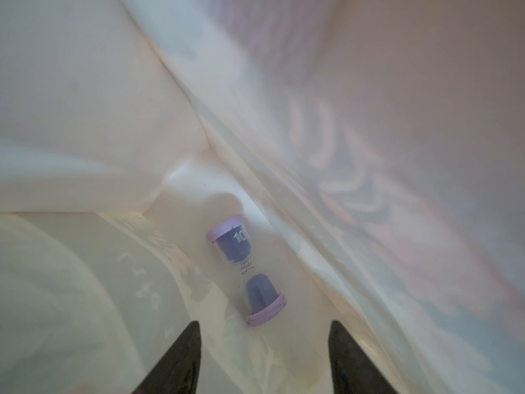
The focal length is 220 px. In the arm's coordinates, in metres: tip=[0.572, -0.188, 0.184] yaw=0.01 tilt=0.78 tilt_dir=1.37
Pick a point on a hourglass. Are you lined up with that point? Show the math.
Hourglass: at (246, 270)
Spot straight below the gripper: (239, 297)
Gap right in the image ≈ 0.007 m
Gap up in the image ≈ 0.027 m
Image right, in the arm's axes = (cos(yaw), sin(yaw)) = (cos(0.01), sin(0.01)) = (1.000, 0.010)
Image up, in the arm's axes = (-sin(yaw), cos(yaw)) = (-0.010, 1.000)
Move = gap right * image right + gap up * image up = 0.007 * (1.000, 0.010) + 0.027 * (-0.010, 1.000) = (0.007, 0.027) m
New position = tip + move = (0.572, -0.188) + (0.007, 0.027) = (0.579, -0.161) m
Distance to move = sqrt(0.007^2 + 0.027^2) = 0.028 m
Lined up (within 0.02 m)? 0.028 >= 0.02, so no
